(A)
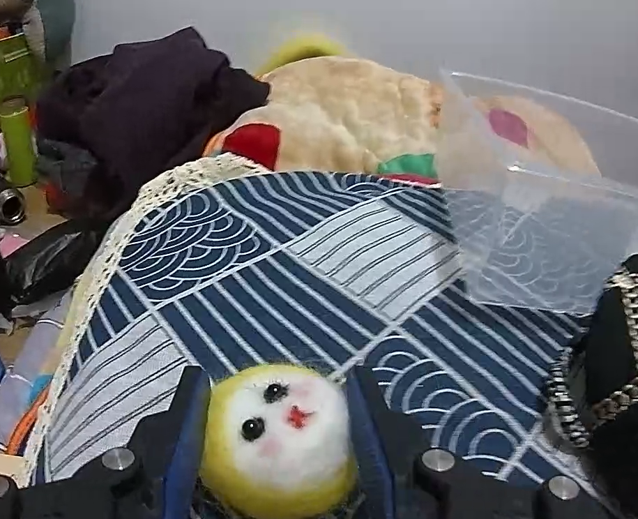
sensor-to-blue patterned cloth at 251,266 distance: 206 millimeters.
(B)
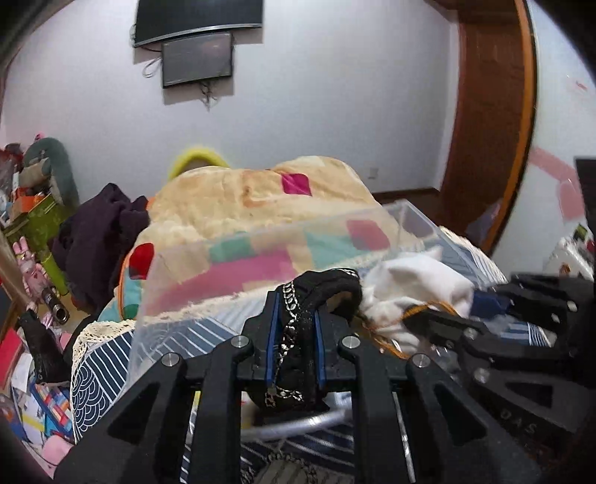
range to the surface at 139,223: 486 millimeters.
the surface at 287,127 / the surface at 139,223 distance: 1107 millimeters.
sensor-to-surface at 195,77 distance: 885 millimeters.
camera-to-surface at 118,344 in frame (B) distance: 175 millimeters.
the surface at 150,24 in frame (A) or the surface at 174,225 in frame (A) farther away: The surface at 150,24 in frame (A).
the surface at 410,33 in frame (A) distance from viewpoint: 1317 millimeters.
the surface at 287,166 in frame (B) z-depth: 686 millimeters.
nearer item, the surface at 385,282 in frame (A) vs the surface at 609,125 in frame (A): The surface at 385,282 in frame (A).
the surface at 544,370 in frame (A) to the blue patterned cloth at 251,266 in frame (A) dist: 144 millimeters.
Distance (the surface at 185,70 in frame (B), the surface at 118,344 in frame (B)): 1266 millimeters.
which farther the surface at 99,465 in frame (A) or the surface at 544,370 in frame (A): The surface at 544,370 in frame (A).
